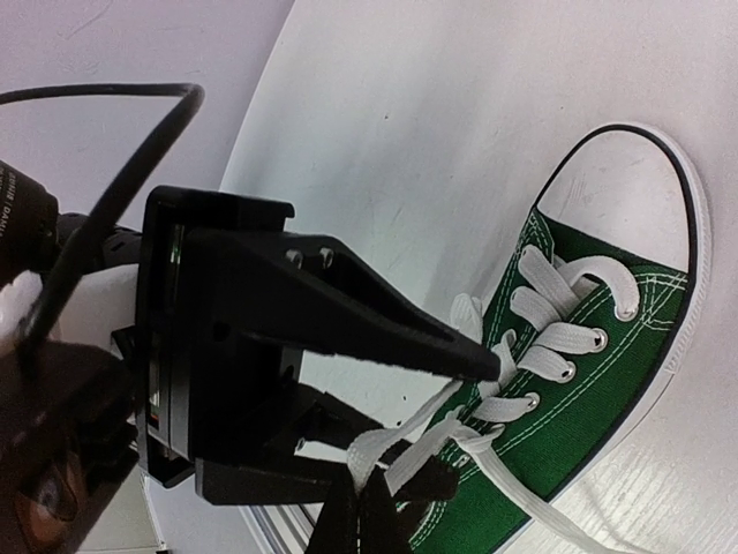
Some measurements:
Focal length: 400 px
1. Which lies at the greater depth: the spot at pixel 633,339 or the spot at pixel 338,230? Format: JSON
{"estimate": "spot at pixel 338,230"}
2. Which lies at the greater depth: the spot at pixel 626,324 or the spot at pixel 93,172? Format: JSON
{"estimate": "spot at pixel 93,172"}
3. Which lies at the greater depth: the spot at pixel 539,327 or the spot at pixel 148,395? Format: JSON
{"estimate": "spot at pixel 539,327"}
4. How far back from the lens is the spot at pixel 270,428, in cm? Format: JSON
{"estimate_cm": 12.6}
